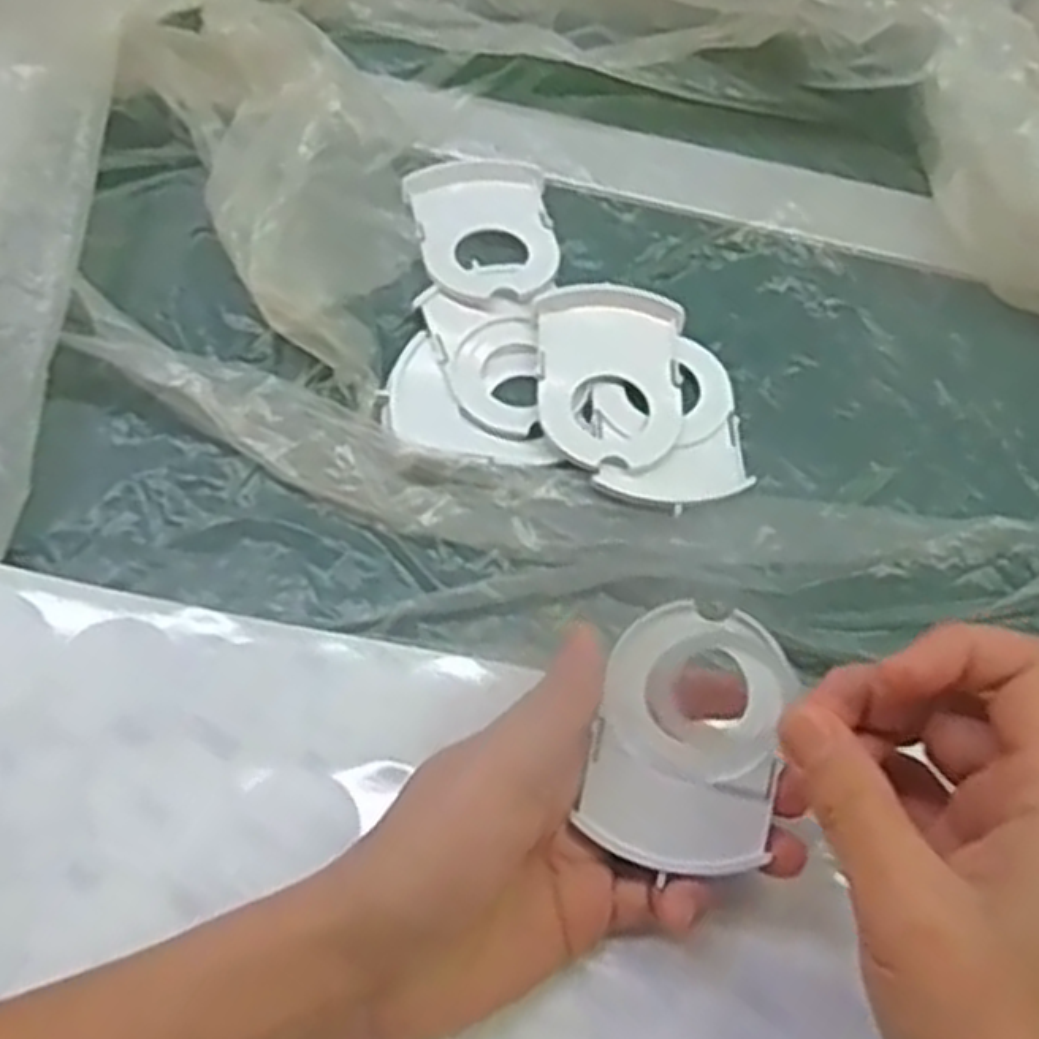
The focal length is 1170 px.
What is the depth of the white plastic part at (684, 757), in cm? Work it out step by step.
Endpoints: (716, 613), (661, 879)
Actual span ≈ 7.9 cm
Apparent span = √((716 − 661)² + (879 − 613)²) = 272 px
Distance = focal length × actual span / apparent span = 1170 × 7.9 / 272 = 34.0 cm
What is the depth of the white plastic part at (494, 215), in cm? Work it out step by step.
Endpoints: (418, 233), (555, 233)
Actual span ≈ 5.6 cm
Apparent span = 555 − 418 = 137 px
Distance = focal length × actual span / apparent span = 1170 × 5.6 / 137 = 47.8 cm
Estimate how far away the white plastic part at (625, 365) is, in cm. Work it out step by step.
Endpoints: (592, 284), (592, 472)
Actual span ≈ 7.2 cm
Apparent span = 472 − 284 = 188 px
Distance = focal length × actual span / apparent span = 1170 × 7.2 / 188 = 44.8 cm
